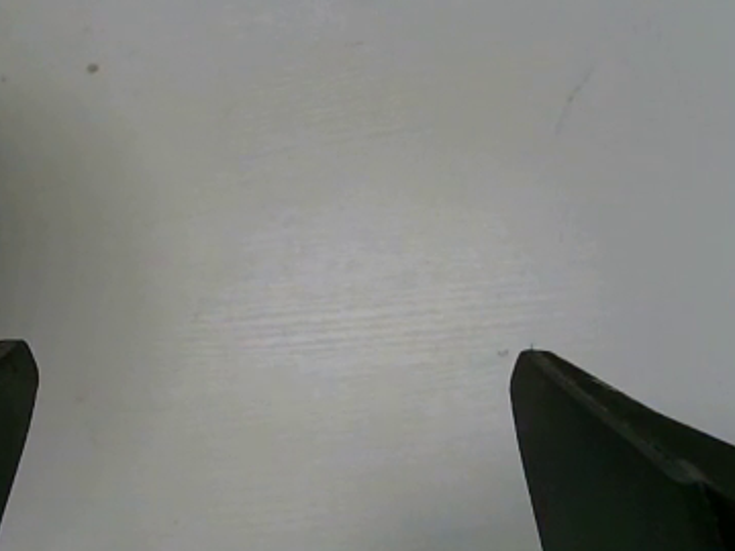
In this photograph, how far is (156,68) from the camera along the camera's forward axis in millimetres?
424

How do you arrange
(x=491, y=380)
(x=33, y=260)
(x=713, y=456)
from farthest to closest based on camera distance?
(x=33, y=260)
(x=491, y=380)
(x=713, y=456)

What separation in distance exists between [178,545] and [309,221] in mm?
161

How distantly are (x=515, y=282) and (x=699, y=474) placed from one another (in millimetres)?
274

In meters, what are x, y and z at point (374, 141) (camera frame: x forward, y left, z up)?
(0.391, -0.003, 0.065)

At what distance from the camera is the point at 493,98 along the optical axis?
38.8cm

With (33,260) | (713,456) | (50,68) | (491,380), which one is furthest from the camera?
(50,68)

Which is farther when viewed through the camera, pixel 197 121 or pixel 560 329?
pixel 197 121

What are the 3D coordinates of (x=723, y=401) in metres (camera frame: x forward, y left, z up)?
(0.334, -0.144, -0.051)

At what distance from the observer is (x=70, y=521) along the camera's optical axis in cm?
36.3

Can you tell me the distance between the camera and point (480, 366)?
0.353m

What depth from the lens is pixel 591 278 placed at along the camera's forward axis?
35.6 centimetres

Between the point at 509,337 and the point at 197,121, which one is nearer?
the point at 509,337

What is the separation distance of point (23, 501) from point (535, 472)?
1.022 ft

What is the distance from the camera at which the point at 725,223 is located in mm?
354

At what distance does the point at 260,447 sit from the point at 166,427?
47 millimetres

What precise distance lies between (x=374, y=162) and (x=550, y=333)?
0.379ft

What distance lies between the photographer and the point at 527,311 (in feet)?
1.169

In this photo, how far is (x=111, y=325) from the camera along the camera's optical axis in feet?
1.270

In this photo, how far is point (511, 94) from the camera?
0.387 meters

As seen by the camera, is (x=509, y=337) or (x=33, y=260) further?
(x=33, y=260)

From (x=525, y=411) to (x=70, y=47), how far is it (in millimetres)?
382

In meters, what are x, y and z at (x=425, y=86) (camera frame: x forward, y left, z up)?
(0.395, -0.028, 0.092)
